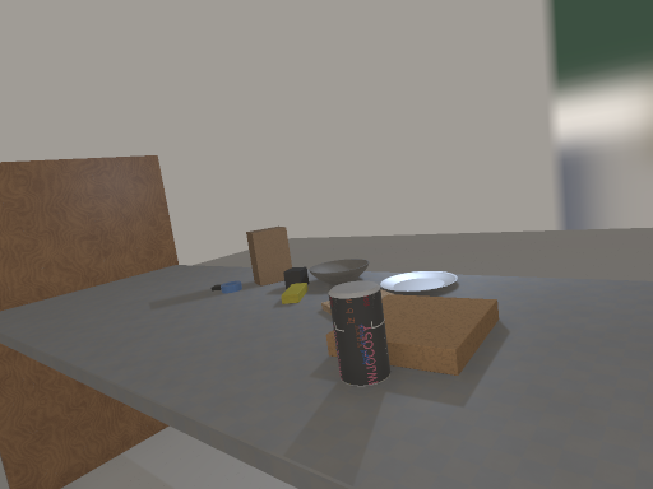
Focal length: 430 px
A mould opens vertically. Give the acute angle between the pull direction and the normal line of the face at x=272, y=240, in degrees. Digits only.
90
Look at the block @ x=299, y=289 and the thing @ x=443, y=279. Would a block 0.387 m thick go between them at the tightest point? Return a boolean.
False
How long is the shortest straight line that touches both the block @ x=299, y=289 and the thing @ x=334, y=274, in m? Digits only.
0.028
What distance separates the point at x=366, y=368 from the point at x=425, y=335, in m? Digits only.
0.106
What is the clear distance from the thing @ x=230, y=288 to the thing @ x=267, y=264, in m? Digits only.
0.043
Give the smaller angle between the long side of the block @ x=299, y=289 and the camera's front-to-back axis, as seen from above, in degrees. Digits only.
11
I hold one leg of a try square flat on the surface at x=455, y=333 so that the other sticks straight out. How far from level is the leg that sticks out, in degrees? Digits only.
90
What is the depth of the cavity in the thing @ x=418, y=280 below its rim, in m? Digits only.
0.010
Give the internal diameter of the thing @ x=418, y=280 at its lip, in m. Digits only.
0.164
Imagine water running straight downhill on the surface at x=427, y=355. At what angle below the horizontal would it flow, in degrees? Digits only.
90
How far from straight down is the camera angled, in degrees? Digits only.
82
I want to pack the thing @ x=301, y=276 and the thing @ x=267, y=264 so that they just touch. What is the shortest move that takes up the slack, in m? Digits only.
0.065
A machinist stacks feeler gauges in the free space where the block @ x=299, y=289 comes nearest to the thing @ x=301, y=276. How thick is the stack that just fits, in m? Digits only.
0.025
